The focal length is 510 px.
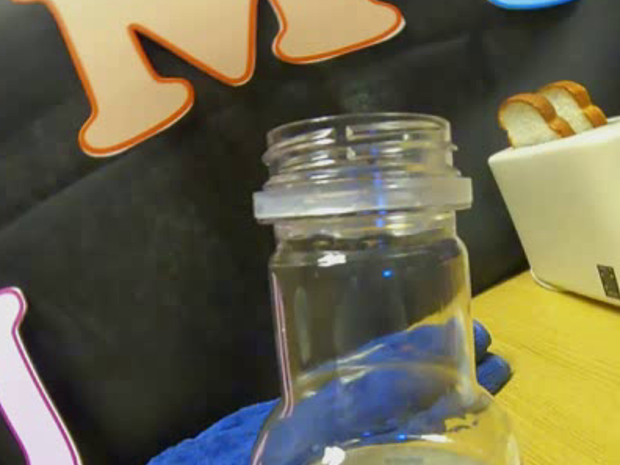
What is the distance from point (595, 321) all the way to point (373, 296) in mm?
348

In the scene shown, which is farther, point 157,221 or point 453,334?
point 157,221

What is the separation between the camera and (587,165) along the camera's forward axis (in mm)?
309

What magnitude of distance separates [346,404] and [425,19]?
1.789 ft

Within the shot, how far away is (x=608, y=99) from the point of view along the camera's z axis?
0.505 m

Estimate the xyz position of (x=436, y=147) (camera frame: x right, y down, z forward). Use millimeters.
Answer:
(22, -18, 87)

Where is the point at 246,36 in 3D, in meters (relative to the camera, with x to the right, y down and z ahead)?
(-0.071, -0.226, 0.469)

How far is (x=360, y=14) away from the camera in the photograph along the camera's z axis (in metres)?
0.501

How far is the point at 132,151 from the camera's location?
46.3 centimetres

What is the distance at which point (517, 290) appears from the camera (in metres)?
0.497

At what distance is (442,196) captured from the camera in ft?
0.276

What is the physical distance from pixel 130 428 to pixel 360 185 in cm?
50.2

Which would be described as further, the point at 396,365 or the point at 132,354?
the point at 132,354

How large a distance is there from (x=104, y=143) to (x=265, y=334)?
10.72 inches

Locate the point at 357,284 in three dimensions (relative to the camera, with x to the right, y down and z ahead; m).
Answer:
(0.008, 0.009, 0.080)

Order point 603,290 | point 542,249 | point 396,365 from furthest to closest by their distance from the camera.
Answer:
point 542,249
point 603,290
point 396,365

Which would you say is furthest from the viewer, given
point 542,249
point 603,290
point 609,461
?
point 542,249

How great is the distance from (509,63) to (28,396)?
648mm

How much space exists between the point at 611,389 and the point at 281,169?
26.9 centimetres

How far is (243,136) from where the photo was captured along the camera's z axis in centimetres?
48.2

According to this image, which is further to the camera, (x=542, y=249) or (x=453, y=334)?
(x=542, y=249)

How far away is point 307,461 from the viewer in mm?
79

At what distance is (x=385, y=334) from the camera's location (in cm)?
8.0
